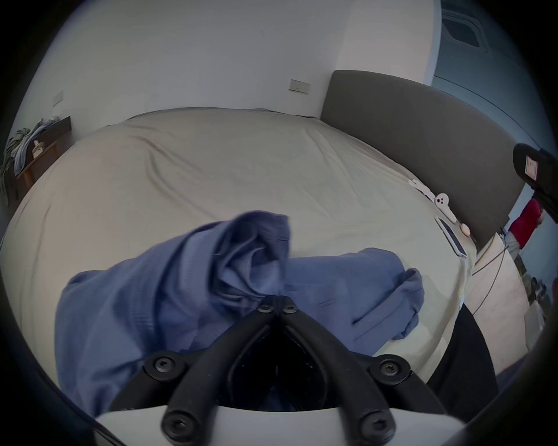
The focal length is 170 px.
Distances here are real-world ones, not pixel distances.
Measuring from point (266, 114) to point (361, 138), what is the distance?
63.6 centimetres

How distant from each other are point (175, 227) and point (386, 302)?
258 millimetres

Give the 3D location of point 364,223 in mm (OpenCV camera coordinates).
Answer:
(148, -2, 265)

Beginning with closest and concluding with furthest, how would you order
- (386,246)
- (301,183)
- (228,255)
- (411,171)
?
(228,255) < (386,246) < (301,183) < (411,171)

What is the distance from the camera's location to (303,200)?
0.906ft

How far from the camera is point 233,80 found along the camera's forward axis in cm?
87.8

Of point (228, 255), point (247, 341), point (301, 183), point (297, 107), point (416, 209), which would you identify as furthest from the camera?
point (297, 107)

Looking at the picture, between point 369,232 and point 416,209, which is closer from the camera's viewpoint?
point 369,232

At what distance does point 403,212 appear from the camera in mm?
333

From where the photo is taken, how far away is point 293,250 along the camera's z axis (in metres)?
0.196

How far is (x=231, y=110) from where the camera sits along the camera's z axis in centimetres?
93.8

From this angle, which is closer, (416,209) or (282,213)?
(282,213)

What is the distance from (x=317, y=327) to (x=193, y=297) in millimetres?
74

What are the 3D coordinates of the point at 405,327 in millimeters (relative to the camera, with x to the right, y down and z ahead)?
(140, 115, 125)

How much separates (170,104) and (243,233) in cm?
137.6

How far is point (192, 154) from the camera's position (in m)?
0.334

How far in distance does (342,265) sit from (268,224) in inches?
3.51

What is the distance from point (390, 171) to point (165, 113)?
134.6 centimetres

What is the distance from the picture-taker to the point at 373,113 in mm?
750

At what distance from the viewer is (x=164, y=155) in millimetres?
317

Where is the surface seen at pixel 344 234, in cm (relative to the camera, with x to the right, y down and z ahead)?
(9.7, 1.6, 23.3)

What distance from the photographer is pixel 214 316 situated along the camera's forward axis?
91 millimetres

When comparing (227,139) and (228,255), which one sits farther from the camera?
(227,139)
